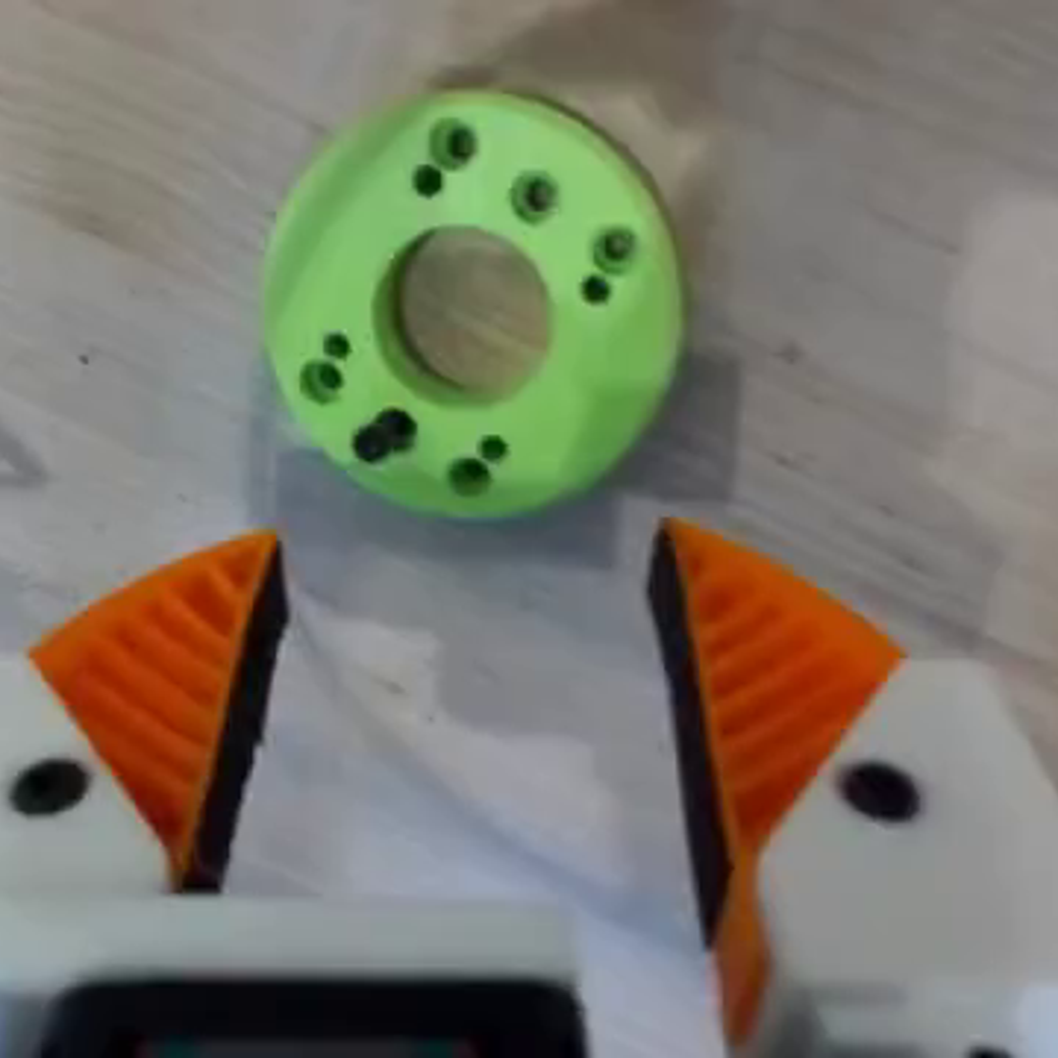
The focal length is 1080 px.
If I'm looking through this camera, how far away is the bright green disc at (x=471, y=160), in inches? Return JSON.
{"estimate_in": 8.4}
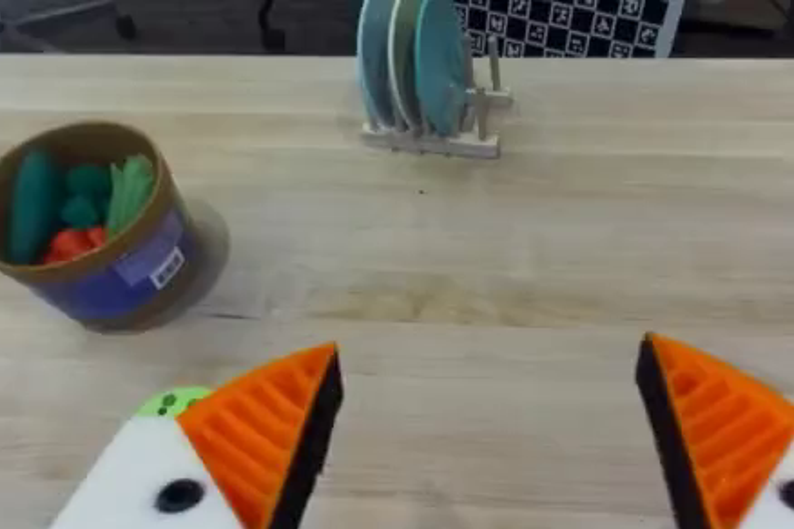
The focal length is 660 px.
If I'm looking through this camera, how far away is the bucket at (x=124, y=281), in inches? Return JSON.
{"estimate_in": 18.4}
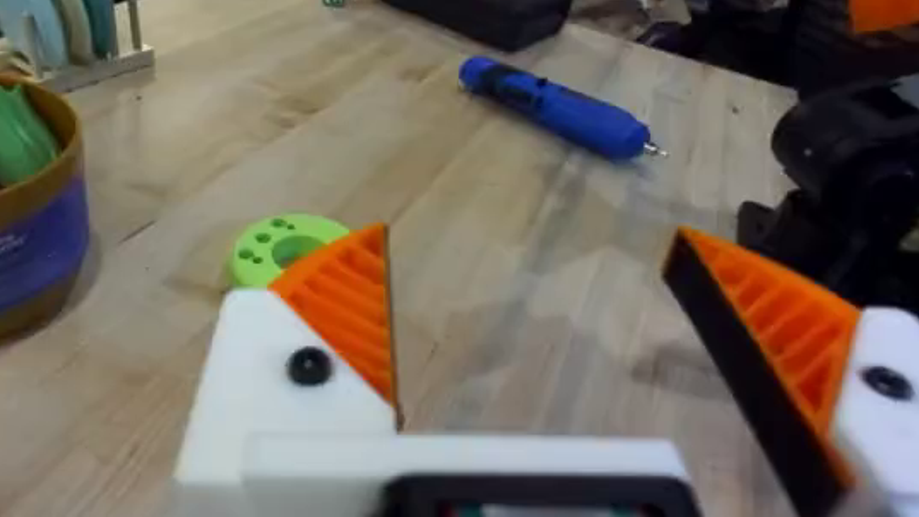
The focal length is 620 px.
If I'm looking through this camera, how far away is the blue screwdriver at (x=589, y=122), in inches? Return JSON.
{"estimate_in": 23.3}
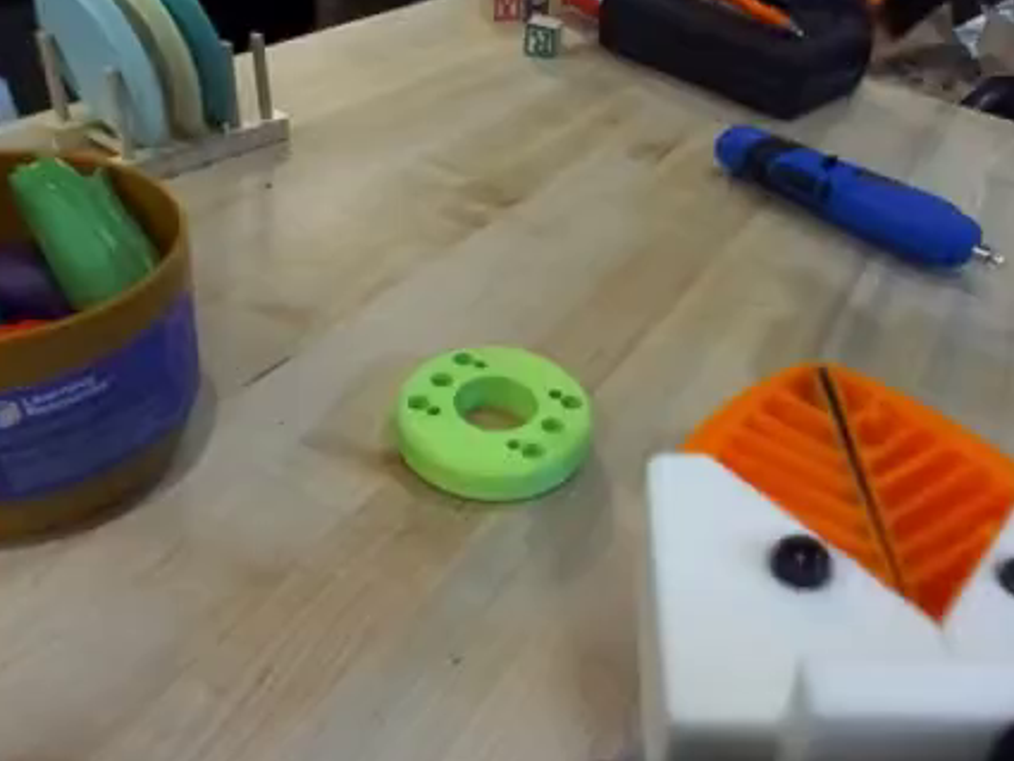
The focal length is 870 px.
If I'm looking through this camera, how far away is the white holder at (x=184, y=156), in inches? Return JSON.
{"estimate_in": 22.0}
